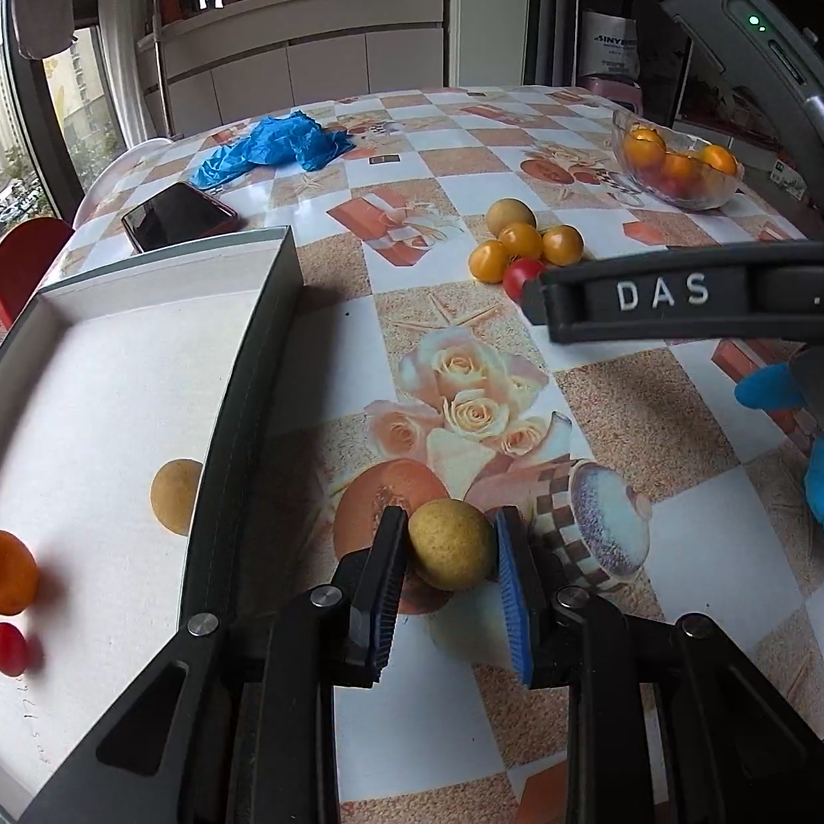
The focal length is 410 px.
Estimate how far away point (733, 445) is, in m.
0.14
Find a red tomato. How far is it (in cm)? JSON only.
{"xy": [522, 266], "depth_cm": 17.6}
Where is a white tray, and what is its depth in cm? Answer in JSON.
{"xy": [108, 377], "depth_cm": 15.9}
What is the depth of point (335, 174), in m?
0.28
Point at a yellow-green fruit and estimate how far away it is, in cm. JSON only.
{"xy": [452, 540], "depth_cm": 10.4}
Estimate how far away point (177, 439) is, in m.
0.14
